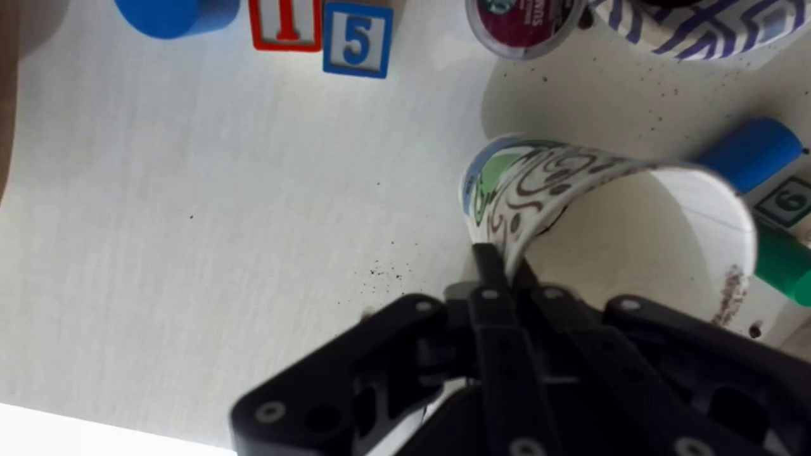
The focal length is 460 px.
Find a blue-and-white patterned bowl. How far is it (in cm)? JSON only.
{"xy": [713, 29], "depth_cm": 20.9}
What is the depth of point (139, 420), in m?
0.334
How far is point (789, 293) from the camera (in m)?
0.262
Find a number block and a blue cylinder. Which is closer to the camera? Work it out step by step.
Number block: pixel (356, 23), depth ~ 20.2 cm
Blue cylinder: pixel (761, 147), depth ~ 25.2 cm
Depths: 20.2 < 25.2
Closer to the camera: number block
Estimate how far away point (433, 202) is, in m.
0.278
